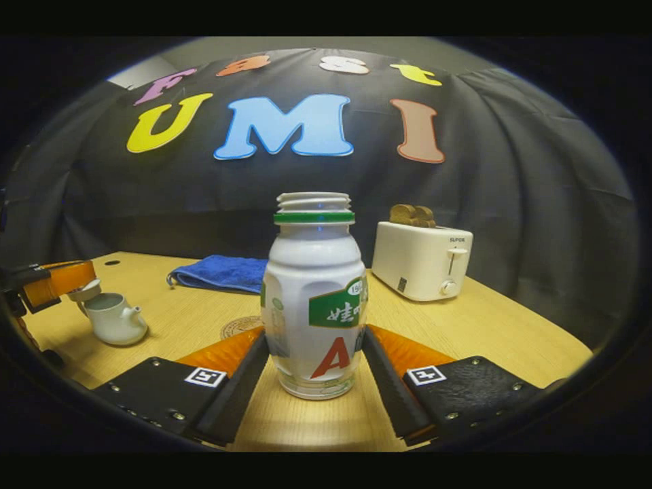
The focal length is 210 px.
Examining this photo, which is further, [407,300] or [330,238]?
[407,300]

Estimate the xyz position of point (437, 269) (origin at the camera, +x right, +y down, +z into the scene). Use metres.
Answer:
(0.197, 0.044, 0.315)

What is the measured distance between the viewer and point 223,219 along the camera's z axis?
501 millimetres

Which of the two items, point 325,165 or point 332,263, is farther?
point 325,165

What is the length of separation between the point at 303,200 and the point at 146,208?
0.70m

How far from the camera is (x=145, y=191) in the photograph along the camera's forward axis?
0.45 metres

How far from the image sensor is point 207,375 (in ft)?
0.18

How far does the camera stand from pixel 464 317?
0.27 m

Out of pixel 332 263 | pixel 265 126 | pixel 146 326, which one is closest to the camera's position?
pixel 332 263

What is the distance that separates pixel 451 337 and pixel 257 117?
2.256 feet

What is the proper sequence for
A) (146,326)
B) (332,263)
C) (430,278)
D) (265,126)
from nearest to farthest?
(332,263)
(146,326)
(430,278)
(265,126)

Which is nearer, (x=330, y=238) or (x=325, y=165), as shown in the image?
(x=330, y=238)

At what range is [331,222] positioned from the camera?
3.73 inches

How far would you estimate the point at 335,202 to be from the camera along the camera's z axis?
98 mm

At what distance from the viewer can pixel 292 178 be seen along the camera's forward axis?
0.49 metres

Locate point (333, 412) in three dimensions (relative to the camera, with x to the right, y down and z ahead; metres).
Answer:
(0.012, 0.148, 0.105)

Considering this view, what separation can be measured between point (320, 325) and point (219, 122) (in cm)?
62.9

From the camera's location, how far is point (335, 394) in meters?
0.11

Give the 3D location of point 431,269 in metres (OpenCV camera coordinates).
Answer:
(0.184, 0.043, 0.315)

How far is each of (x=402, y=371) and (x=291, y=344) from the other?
0.06m

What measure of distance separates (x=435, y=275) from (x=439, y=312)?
7.4 centimetres

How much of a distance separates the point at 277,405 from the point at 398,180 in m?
0.57

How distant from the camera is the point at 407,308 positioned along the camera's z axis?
0.32 m
